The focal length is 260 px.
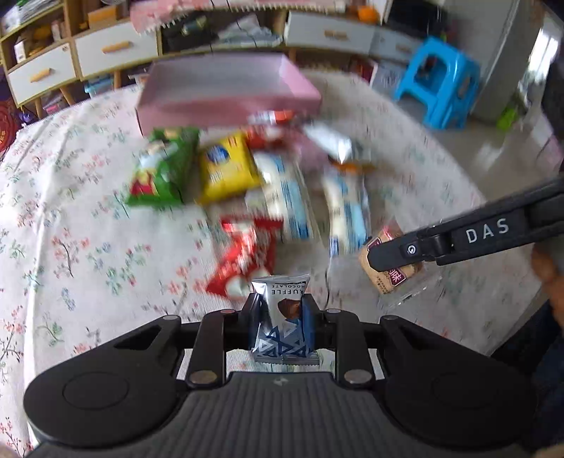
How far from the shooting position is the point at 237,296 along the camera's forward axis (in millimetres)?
177

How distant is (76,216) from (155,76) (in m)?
0.27

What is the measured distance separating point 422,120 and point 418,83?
226mm

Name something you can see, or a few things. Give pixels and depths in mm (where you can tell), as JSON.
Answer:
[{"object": "yellow packet", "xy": [226, 169], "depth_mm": 222}, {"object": "green packet", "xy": [162, 169]}, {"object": "floral cloth", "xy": [71, 229], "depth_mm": 186}, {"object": "blue stool", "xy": [441, 85]}, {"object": "pink box", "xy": [226, 95]}, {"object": "red packet", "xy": [247, 257], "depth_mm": 183}]

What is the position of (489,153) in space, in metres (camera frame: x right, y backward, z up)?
(1.265, -1.141, 0.518)

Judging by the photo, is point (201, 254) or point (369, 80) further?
point (369, 80)

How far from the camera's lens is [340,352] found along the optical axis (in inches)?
2.87

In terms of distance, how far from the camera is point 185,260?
0.19 m

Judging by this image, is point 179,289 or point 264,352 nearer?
point 264,352

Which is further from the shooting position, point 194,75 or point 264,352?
point 194,75

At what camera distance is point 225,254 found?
195 millimetres

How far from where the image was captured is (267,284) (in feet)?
0.42

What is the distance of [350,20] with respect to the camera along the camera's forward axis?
0.84 m

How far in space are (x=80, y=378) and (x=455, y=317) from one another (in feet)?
0.88

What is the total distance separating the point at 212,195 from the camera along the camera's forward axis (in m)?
0.22

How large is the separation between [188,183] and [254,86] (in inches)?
9.92

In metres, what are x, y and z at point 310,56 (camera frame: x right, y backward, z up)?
(0.169, -1.187, 1.008)

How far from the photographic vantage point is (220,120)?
26.1cm
